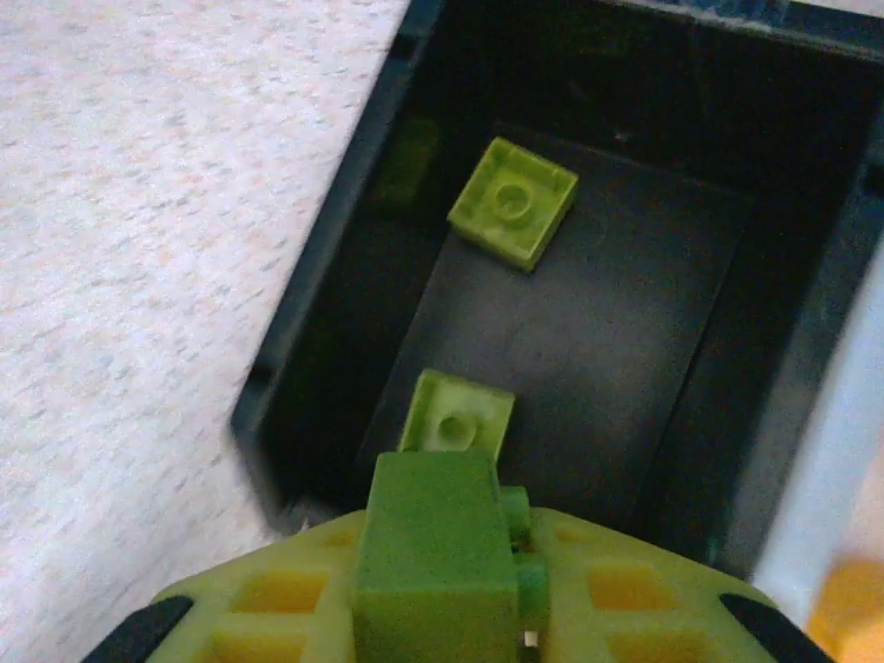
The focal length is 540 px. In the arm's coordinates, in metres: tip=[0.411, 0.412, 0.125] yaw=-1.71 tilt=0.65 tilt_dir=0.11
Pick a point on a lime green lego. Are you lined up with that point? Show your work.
Lime green lego: at (426, 531)
Where the gripper would land, going straight down: (452, 537)
Offset right in the image ≈ 0.002 m
Offset up in the image ≈ 0.006 m
Image right, in the arm's axes = (cos(yaw), sin(yaw)) = (cos(-1.71), sin(-1.71)) = (-0.139, -0.990)
Image up, in the arm's axes = (-sin(yaw), cos(yaw)) = (0.990, -0.139)
Move = offset right * image right + offset up * image up = 0.002 * (-0.139, -0.990) + 0.006 * (0.990, -0.139) = (0.006, -0.003) m
Goal = tip + move = (0.411, 0.412) + (0.006, -0.003) = (0.417, 0.409) m
Length of the move = sqrt(0.006^2 + (-0.003)^2) = 0.007 m
Lined up (within 0.02 m)? 0.007 < 0.02, so yes
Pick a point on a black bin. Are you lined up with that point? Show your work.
Black bin: at (321, 339)
Where the gripper would land, going straight down: (452, 537)
Offset right in the image ≈ -0.041 m
Offset up in the image ≈ 0.043 m
Image right, in the arm's axes = (cos(yaw), sin(yaw)) = (cos(-1.71), sin(-1.71)) = (-0.139, -0.990)
Image up, in the arm's axes = (-sin(yaw), cos(yaw)) = (0.990, -0.139)
Move = offset right * image right + offset up * image up = -0.041 * (-0.139, -0.990) + 0.043 * (0.990, -0.139) = (0.048, 0.035) m
Goal = tip + move = (0.411, 0.412) + (0.048, 0.035) = (0.459, 0.447) m
Length of the move = sqrt(0.048^2 + 0.035^2) = 0.059 m
Lined up (within 0.02 m)? 0.059 >= 0.02, so no
